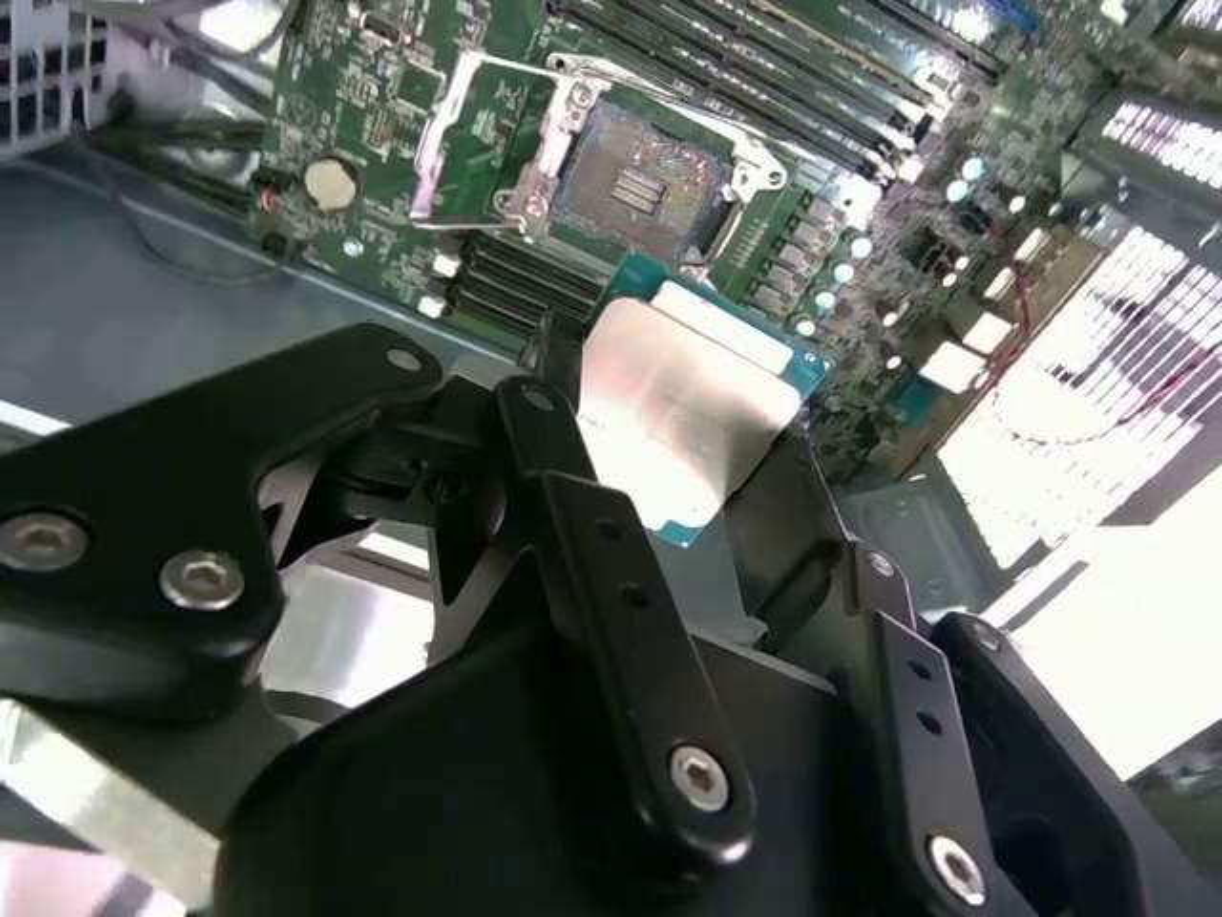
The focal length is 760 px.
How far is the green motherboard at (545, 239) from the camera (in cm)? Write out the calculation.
Physical size ≈ 31.4 cm
Endpoints: (260, 239), (1020, 239)
Size in the image = 1020 - 260 = 760 px
Distance = focal length * physical size / size in the image = 760 * 31.4 / 760 = 31.4 cm
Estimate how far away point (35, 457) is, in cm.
6.9
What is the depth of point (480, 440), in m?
0.109
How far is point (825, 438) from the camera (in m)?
0.372
